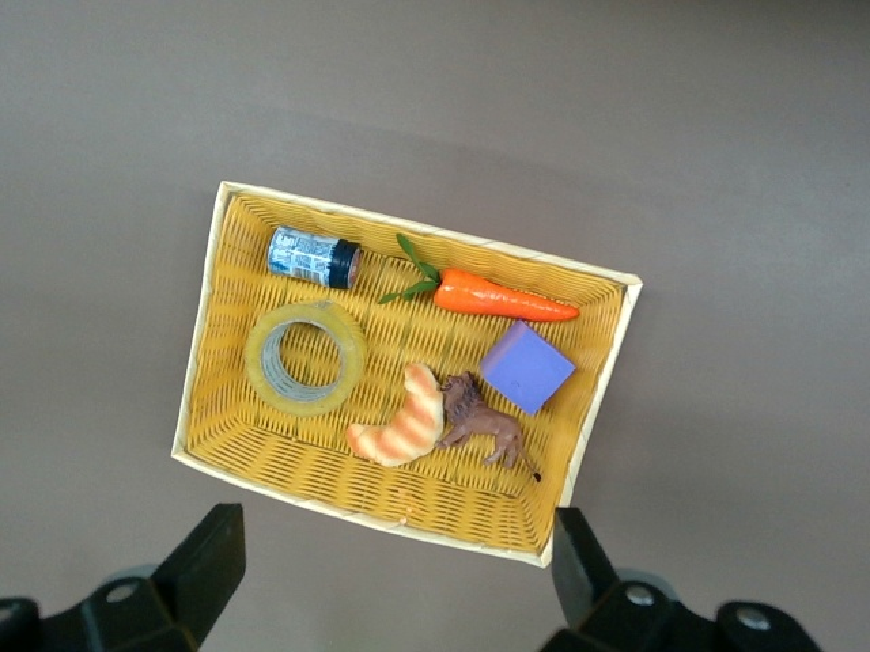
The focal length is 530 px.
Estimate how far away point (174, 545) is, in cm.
59.8
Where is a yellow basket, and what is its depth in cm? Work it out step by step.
Position in the image: (445, 499)
Edges: (196, 328), (592, 422)
Size in pixels = √((592 - 196)² + (422 - 328)²) = 407 px
Real size ≈ 38.0 cm
Distance = focal length × real size / size in pixels = 530 × 38.0 / 407 = 49.5 cm
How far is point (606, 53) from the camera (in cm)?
49.6
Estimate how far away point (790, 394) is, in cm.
53.0
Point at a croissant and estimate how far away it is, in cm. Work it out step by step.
Position in the image: (390, 444)
Edges: (371, 458), (439, 388)
Size in pixels = √((439 - 371)² + (458 - 388)²) = 98 px
Real size ≈ 10.0 cm
Distance = focal length × real size / size in pixels = 530 × 10.0 / 98 = 54.1 cm
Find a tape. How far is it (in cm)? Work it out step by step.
Position in the image: (297, 400)
Edges: (246, 366), (365, 353)
Size in pixels = √((365 - 246)² + (366 - 353)²) = 120 px
Real size ≈ 11.5 cm
Distance = focal length × real size / size in pixels = 530 × 11.5 / 120 = 50.8 cm
